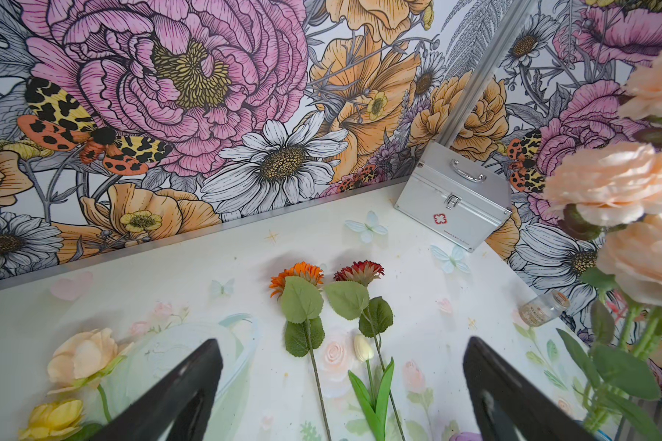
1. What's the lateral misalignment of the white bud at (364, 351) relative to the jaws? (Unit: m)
0.033 m right
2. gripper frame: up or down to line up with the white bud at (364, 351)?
down
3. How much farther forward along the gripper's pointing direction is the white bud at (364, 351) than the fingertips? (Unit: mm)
222 mm
